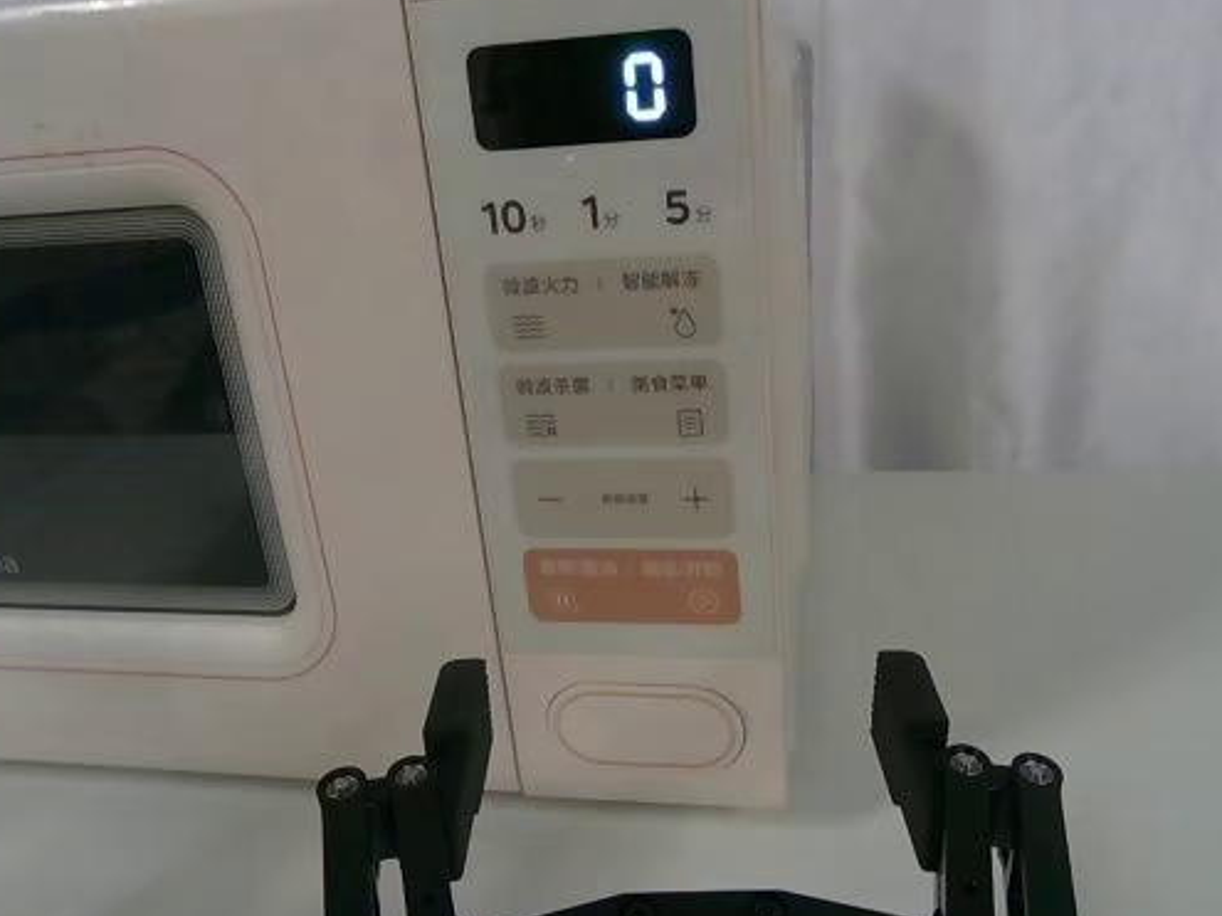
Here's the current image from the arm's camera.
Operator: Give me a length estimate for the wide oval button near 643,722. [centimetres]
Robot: ~5.5 centimetres
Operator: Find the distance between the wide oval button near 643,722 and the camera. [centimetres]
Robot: ~27.6 centimetres
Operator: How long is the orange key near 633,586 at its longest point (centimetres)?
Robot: ~5.8 centimetres
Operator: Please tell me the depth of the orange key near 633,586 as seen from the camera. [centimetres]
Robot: ~26.1 centimetres
